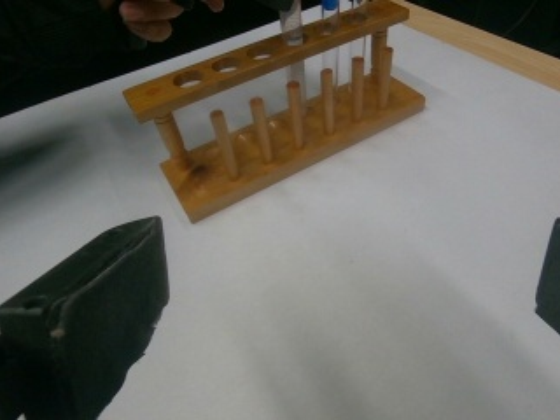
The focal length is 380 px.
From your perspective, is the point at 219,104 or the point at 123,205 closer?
the point at 123,205

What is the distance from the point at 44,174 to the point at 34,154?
3.9 centimetres

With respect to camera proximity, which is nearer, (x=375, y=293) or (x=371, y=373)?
(x=371, y=373)

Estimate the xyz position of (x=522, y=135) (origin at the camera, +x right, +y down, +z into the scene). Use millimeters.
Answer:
(213, -65, 315)

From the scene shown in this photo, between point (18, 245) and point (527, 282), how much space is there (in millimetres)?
366

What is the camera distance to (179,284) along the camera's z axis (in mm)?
263

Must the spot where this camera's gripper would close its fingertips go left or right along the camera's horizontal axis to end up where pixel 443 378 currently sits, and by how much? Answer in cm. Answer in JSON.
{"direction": "right", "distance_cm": 7.0}

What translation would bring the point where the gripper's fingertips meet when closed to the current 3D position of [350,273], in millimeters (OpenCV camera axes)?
(29, 34, 138)

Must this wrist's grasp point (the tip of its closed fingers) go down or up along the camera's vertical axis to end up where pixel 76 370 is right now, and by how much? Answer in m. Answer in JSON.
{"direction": "down", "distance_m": 0.016}

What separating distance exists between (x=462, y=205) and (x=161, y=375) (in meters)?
0.232

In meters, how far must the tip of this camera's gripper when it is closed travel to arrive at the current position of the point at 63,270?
0.070

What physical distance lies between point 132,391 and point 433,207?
0.757 ft

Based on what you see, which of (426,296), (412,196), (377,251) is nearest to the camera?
(426,296)

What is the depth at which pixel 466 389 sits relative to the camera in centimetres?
19.3

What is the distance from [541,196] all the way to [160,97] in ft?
0.936

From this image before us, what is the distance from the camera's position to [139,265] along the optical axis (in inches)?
3.05

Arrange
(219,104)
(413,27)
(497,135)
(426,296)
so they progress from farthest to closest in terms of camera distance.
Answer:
(413,27) > (219,104) > (497,135) > (426,296)

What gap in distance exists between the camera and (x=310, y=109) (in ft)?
1.157

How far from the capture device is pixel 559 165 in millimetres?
287

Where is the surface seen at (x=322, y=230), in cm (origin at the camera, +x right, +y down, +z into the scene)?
(3.2, 1.5, 27.7)

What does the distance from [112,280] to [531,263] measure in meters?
0.255

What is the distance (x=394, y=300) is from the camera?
23.3cm

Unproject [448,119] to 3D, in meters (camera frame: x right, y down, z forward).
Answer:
(0.158, -0.085, 0.343)

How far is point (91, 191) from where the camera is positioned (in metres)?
0.339

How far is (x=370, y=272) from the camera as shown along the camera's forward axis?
249 mm

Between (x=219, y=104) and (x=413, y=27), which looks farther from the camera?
(x=413, y=27)

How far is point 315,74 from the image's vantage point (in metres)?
0.425
